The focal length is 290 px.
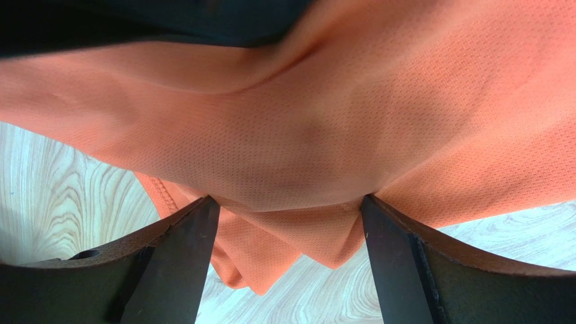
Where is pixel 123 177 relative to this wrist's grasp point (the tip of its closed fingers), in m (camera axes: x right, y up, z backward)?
(-0.108, 0.011, -0.038)

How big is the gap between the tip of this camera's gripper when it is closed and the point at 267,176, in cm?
2.8

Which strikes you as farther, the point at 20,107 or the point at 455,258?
the point at 20,107

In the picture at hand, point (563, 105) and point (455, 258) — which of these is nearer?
point (455, 258)

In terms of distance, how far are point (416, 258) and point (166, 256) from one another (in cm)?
7.4

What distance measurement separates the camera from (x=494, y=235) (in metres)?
0.151

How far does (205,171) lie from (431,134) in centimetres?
9.4

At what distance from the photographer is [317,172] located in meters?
0.125

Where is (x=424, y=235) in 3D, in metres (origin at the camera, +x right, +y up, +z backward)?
(0.041, -0.022, -0.091)

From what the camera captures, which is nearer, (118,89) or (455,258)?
(455,258)

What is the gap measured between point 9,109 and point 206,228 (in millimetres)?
114

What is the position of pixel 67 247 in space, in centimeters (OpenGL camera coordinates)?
(-19.3, -7.1, -24.8)

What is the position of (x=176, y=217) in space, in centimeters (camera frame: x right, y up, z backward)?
(-4.2, -1.9, -10.6)

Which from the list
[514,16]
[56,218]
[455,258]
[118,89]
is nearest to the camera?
[455,258]

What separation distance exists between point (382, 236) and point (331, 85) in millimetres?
62

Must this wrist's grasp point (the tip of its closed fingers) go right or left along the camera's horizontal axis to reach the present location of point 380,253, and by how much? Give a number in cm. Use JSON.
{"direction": "right", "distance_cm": 3.7}

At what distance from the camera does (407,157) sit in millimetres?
120

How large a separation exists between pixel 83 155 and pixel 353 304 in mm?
206

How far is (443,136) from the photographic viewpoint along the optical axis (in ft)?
0.369

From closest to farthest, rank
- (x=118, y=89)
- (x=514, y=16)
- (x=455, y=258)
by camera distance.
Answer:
(x=455, y=258), (x=514, y=16), (x=118, y=89)

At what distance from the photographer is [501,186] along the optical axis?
0.126m

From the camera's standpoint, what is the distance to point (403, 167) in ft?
0.407

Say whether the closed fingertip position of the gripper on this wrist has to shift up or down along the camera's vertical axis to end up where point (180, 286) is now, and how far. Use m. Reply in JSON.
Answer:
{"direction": "down", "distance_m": 0.022}

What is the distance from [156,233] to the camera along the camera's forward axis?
0.299ft

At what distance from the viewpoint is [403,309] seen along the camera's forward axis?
9.4cm

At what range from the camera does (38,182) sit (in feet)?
0.685

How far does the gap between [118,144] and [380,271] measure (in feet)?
0.432
